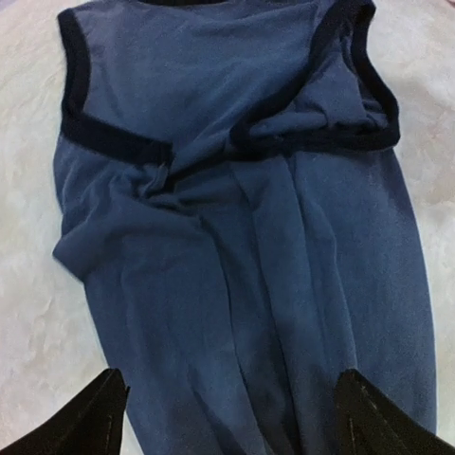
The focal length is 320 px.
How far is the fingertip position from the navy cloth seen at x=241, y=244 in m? 0.135 metres
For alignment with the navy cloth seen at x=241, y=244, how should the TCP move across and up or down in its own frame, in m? right: 0.008 metres; down: 0.020 metres
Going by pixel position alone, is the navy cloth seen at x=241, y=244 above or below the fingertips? above
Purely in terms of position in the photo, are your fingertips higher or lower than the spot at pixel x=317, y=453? higher
